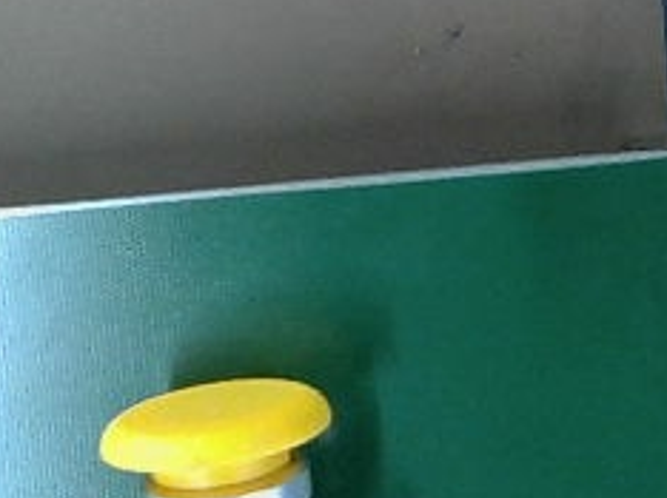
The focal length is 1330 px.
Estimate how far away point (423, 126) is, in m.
0.317
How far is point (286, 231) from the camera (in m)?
0.248
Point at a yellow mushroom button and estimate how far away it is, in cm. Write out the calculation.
Location: (206, 436)
Opposite edges: (100, 451), (329, 420)
Apparent size = √((329 − 100)² + (451 − 420)²) = 231 px
True size ≈ 4.0 cm
Depth = focal length × true size ÷ apparent size = 1330 × 4.0 ÷ 231 = 23.0 cm
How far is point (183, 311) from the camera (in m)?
0.248
